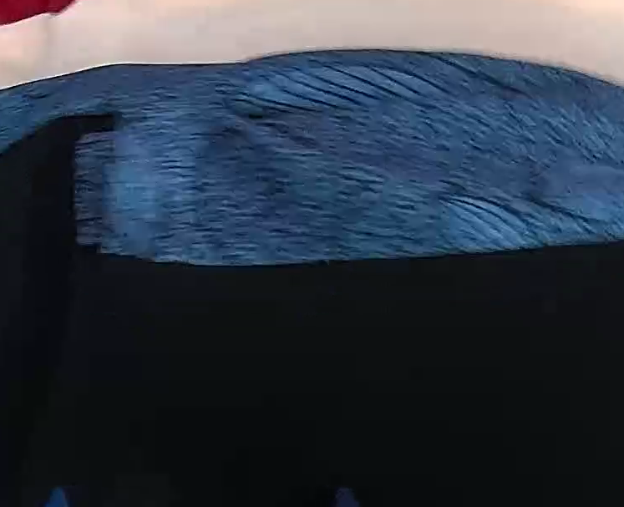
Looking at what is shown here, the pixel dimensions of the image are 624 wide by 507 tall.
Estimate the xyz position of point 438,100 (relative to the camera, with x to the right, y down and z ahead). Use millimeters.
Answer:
(40, -48, 153)

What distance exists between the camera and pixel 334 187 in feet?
0.451

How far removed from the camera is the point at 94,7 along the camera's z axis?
24.2cm

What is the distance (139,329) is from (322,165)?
0.069 metres

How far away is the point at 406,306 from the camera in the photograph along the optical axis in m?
0.130

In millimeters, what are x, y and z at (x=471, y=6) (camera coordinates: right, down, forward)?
(73, -109, 199)

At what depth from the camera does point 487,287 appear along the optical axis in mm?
128

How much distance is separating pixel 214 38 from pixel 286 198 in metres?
0.122

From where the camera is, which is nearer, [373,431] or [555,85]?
[373,431]

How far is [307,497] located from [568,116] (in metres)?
0.130

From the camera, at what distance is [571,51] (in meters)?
0.188

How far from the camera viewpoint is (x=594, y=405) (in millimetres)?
116

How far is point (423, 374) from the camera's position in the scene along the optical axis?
0.125 m

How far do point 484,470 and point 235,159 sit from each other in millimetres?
106

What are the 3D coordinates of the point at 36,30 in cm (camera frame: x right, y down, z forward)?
(-15.4, -14.5, 26.1)

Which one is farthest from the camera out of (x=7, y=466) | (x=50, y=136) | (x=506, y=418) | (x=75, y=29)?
(x=75, y=29)

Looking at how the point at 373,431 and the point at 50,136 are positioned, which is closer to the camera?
the point at 373,431

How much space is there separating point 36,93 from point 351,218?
0.526ft

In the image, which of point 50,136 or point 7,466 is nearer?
point 7,466

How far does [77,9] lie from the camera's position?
0.805 ft

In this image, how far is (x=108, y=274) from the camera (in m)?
0.149

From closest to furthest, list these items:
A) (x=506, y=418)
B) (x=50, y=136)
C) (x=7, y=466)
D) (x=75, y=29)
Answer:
(x=506, y=418)
(x=7, y=466)
(x=50, y=136)
(x=75, y=29)

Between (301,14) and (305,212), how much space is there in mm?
122
